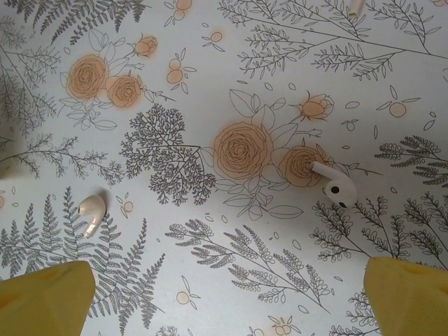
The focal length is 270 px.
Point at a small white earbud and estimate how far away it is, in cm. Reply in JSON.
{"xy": [92, 206], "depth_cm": 19.2}
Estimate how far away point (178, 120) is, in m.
0.198
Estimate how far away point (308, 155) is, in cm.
17.2
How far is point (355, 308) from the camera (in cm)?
15.3
